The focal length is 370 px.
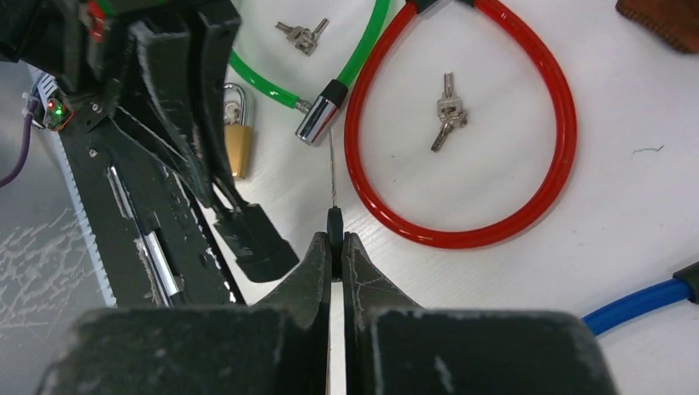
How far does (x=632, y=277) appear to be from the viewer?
0.760ft

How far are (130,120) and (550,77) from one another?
0.285 meters

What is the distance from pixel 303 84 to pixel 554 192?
228 mm

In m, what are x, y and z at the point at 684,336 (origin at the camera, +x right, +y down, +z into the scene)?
(0.195, 0.081, 0.217)

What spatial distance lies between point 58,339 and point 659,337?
500 mm

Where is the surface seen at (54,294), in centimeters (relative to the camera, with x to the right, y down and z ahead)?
(-31.0, 10.2, 37.8)

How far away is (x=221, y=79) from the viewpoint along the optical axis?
0.669ft

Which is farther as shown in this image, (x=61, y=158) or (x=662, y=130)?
(x=61, y=158)

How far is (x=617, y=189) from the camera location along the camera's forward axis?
0.246 metres

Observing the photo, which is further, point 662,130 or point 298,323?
point 662,130

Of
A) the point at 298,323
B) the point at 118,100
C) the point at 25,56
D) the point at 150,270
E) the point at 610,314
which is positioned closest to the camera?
the point at 298,323

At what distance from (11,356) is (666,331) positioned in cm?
56.9

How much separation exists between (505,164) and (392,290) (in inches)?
8.49

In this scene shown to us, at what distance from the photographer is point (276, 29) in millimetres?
371

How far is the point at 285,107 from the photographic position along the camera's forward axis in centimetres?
34.4

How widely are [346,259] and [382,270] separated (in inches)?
6.92

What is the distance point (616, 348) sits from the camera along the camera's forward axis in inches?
8.87

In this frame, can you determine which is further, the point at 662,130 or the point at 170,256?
the point at 170,256

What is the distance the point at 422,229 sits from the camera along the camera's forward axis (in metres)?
0.271

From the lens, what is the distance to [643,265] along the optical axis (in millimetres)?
232

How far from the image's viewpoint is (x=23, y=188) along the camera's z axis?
43.4 cm

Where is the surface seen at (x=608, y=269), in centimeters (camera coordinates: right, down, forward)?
(16.6, 4.6, 23.7)

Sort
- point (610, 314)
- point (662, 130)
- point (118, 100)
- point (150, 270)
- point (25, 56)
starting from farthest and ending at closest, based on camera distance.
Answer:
point (25, 56) → point (150, 270) → point (662, 130) → point (610, 314) → point (118, 100)
